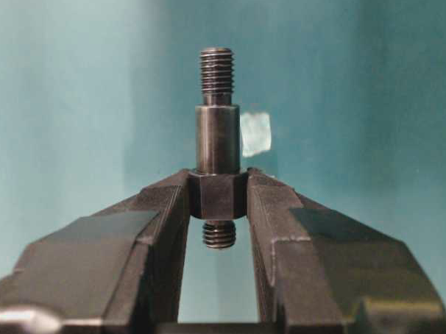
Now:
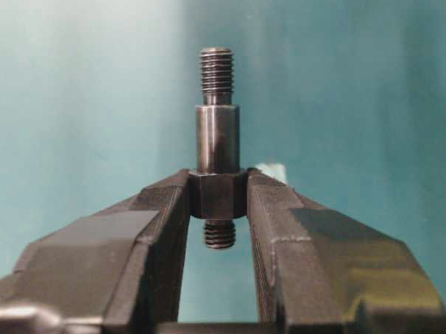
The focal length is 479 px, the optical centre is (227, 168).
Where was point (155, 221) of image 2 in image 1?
on the gripper
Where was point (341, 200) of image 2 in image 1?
[325, 147]
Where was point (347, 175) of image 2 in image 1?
[331, 120]
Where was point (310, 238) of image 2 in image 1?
on the gripper
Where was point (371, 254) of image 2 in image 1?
on the gripper
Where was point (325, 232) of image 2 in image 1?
on the gripper
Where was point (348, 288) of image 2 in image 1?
on the gripper
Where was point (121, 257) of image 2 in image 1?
on the gripper
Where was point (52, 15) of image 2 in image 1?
out of view
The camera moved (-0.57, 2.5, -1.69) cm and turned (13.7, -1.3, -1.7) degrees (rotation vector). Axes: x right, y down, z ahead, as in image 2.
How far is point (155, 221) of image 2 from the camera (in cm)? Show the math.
Match in image 1: it moves with the camera, so can't triangulate
Depth by eye: about 10.4 cm
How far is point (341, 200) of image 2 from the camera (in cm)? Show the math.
Match in image 1: (325, 147)
Lens distortion: small
Corrected for the turn = (325, 147) rotated by (-13.7, 1.3, 1.7) degrees = (337, 266)
Parallax in y = 266 - 200 = 66 px
Pixels from centre = 266 - 168 = 98 px
Depth = (focal length * move down - pixels from centre * move ahead) / parallax = (479 * 2.5 - 98 * (-1.69)) / 66 = (1197.5 - (-165.62)) / 66 = 1363.12 / 66 = 20.7 cm
